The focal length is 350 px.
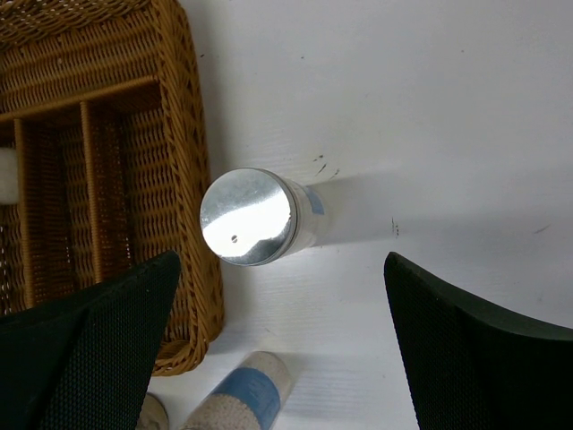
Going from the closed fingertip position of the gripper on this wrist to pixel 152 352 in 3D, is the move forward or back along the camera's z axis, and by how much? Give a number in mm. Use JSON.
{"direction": "back", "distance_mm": 27}

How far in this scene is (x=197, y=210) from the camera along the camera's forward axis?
318 mm

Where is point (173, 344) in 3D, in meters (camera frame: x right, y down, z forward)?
(-0.123, 0.134, 0.355)

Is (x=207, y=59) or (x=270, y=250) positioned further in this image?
(x=207, y=59)

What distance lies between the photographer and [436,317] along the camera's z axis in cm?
9.3

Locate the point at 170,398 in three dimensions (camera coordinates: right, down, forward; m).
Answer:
(-0.134, 0.201, 0.376)

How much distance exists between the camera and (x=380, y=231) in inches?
12.94

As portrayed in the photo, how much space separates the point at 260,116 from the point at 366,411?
30.5cm

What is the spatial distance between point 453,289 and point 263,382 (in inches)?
9.65

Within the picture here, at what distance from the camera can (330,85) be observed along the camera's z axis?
343 millimetres

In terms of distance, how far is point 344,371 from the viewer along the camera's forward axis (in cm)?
33.4

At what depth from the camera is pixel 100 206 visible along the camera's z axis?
0.342 m

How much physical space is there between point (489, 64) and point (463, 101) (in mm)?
39

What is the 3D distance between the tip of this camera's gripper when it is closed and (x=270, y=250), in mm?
51

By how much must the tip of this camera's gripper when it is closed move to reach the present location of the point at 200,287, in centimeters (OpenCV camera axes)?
(-7.5, 4.6, 15.5)

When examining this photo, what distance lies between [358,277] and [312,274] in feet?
0.147

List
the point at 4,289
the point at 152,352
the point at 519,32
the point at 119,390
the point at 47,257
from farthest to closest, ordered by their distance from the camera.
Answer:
the point at 4,289, the point at 47,257, the point at 519,32, the point at 152,352, the point at 119,390

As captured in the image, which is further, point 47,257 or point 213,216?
point 47,257

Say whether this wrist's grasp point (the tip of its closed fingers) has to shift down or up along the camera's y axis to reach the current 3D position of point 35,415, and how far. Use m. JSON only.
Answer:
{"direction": "down", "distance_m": 0.022}

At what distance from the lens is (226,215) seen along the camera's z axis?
20.5 cm

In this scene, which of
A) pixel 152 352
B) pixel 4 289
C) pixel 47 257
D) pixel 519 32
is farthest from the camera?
pixel 4 289

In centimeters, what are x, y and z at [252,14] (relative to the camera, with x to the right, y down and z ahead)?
(-4.3, -20.6, 36.3)

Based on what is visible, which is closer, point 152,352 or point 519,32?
point 152,352

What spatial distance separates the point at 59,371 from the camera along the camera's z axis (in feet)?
0.246

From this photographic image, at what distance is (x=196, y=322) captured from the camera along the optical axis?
0.998 feet

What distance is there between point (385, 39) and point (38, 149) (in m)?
0.379

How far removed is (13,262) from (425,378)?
0.490 metres
